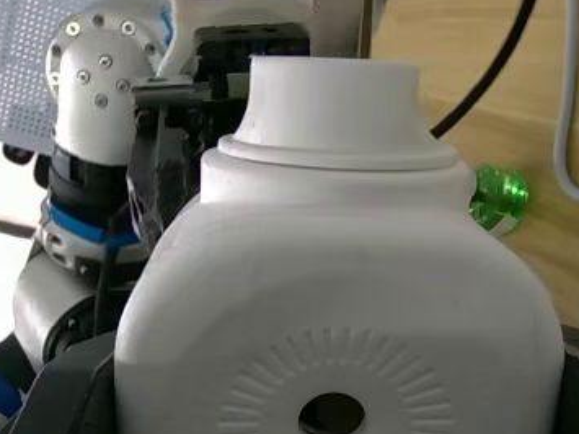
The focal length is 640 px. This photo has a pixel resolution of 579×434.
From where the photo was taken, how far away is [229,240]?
0.242ft

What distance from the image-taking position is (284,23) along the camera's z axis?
19.6cm

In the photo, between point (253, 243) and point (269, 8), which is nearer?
point (253, 243)

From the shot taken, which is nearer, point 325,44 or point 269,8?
point 325,44

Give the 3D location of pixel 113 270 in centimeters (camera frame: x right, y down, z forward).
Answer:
(-9.1, 2.8, 32.7)

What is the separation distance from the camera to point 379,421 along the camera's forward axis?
0.078 metres

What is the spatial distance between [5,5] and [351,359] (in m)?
1.360

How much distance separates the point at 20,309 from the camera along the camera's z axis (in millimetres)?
333

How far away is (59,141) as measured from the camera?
311 mm

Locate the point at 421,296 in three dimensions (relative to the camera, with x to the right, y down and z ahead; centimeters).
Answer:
(1.5, 0.9, 7.4)

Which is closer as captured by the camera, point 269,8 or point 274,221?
point 274,221

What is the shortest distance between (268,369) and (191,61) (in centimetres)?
15.0

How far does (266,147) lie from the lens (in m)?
0.079

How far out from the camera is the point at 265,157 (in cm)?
7.8

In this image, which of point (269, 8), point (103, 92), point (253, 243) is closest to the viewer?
point (253, 243)

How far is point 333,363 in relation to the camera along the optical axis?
0.076m

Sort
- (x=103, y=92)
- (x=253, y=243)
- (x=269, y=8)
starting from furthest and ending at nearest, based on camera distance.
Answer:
(x=103, y=92) → (x=269, y=8) → (x=253, y=243)

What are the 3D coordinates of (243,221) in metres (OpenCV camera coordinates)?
(-0.005, 0.001, 0.075)

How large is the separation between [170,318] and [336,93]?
0.033 metres

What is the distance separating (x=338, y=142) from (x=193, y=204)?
2.2cm

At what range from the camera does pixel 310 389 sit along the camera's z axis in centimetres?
7.7
